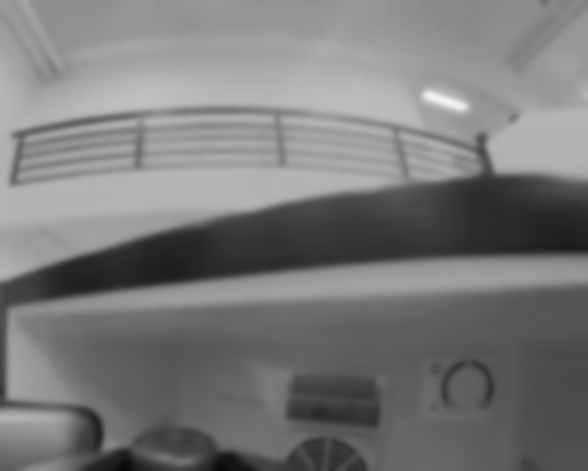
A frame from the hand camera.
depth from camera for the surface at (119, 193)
2.47 m
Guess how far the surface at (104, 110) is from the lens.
2.97 m
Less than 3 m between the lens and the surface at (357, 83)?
nope
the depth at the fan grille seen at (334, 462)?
0.22 m
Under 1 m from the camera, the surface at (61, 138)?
nope
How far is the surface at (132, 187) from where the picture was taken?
2.53 m
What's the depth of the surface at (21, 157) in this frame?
2.41 m
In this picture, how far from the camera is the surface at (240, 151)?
3.21 m
